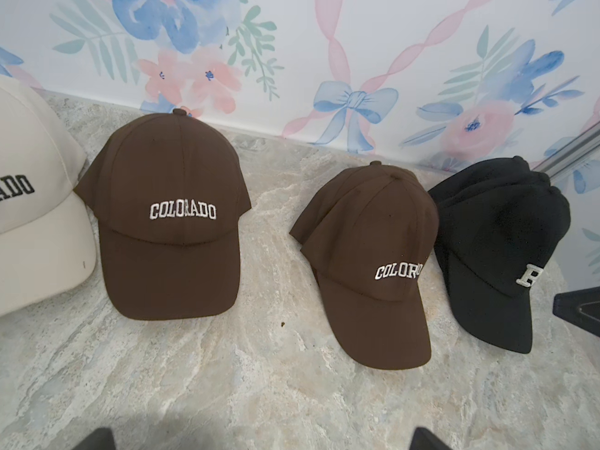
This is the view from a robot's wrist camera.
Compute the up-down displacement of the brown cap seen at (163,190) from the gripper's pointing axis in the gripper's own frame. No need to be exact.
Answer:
Up 6 millimeters
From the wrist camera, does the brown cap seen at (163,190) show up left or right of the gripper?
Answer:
Left
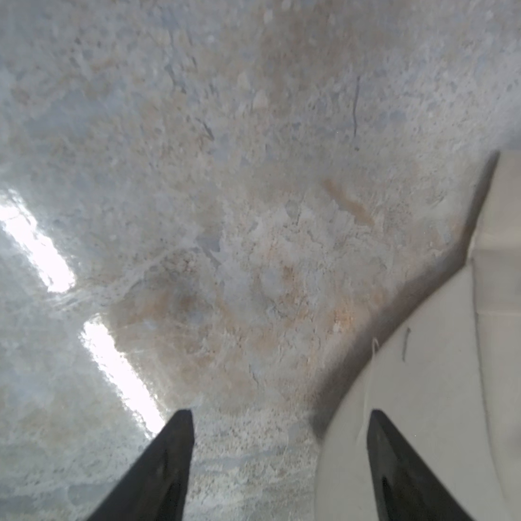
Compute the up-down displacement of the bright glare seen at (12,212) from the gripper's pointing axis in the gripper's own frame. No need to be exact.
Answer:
Up 54 millimeters
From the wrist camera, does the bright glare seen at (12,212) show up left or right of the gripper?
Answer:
Left
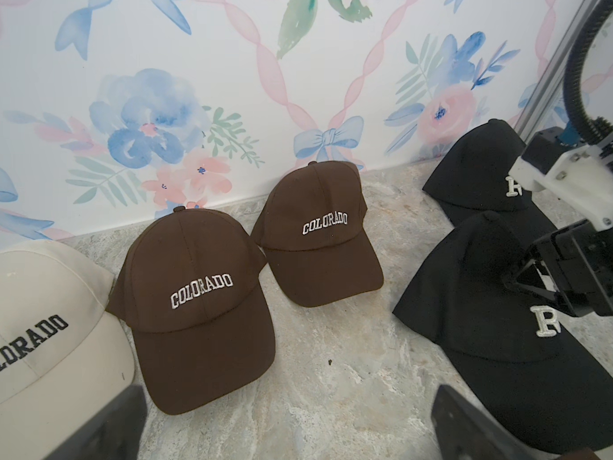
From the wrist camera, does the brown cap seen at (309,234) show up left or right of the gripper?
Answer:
Right
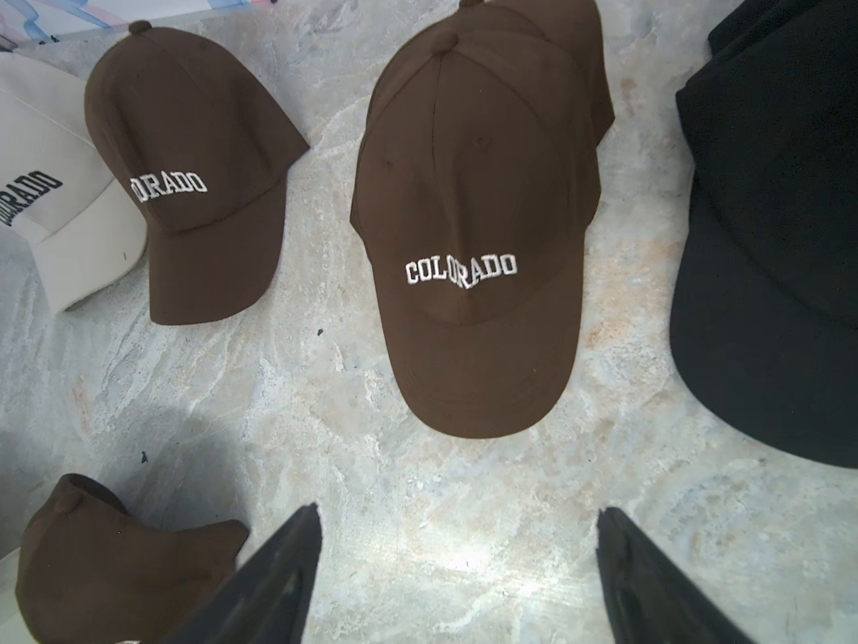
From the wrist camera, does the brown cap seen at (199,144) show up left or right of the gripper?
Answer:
Left
